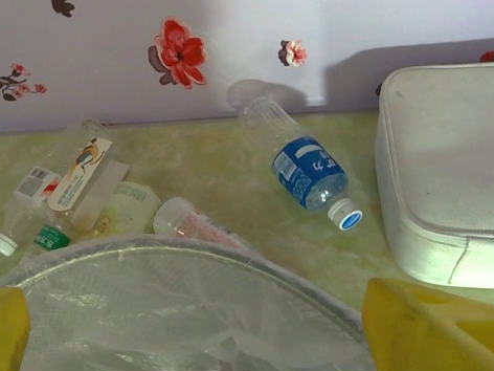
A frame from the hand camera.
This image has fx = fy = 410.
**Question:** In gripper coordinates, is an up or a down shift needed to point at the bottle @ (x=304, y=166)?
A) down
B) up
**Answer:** A

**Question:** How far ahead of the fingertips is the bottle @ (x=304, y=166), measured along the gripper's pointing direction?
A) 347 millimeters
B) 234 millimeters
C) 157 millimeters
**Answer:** A

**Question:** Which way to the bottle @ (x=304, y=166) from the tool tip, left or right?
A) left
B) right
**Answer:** B

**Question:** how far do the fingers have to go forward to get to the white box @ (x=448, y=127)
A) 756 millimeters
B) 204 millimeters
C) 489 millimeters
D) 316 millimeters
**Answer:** D

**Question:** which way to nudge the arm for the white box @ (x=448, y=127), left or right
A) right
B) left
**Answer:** A

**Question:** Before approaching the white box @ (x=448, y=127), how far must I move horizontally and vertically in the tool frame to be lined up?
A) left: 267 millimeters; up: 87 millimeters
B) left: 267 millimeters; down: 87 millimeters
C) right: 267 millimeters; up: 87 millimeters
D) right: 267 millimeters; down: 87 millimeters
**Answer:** D

